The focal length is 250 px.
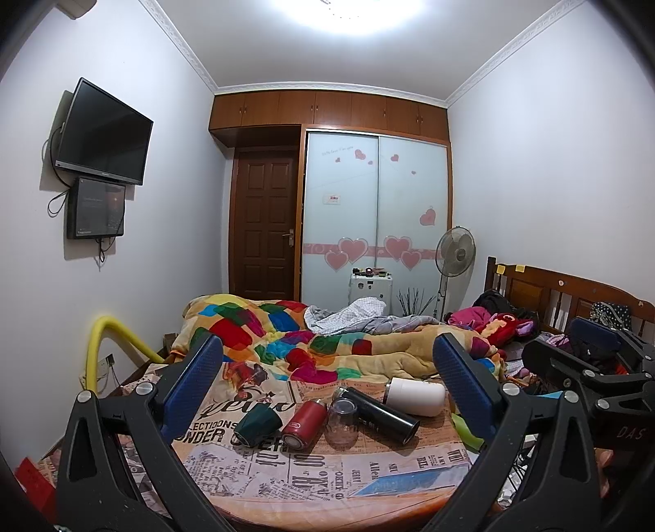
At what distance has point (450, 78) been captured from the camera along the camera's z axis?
1.687m

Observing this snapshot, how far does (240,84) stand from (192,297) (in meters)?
2.255

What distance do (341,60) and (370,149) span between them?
949mm

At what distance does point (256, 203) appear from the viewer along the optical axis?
289.2 cm

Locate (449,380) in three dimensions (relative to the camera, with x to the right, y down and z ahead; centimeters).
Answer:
(5.5, 5.3, 9.6)

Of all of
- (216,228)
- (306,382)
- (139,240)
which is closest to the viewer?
(306,382)

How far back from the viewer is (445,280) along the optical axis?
2085 millimetres

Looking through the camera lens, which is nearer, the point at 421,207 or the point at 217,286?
the point at 421,207

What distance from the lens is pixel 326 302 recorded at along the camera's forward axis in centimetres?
244.0

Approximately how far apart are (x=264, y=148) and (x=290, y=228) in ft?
3.528

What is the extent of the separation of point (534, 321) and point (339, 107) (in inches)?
95.87

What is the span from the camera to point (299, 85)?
2.106 m

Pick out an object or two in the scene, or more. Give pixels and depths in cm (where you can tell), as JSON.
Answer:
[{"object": "clear cup", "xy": [343, 422]}, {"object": "newspaper-print cloth", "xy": [319, 467], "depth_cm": 35.6}]

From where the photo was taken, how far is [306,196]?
91.90 inches

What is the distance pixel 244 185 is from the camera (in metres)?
2.866

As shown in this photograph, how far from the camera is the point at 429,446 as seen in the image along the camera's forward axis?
1.275 ft

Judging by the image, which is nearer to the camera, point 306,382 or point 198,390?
point 198,390

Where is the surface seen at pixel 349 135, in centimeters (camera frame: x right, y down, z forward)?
(21.6, -127.3, 226.2)
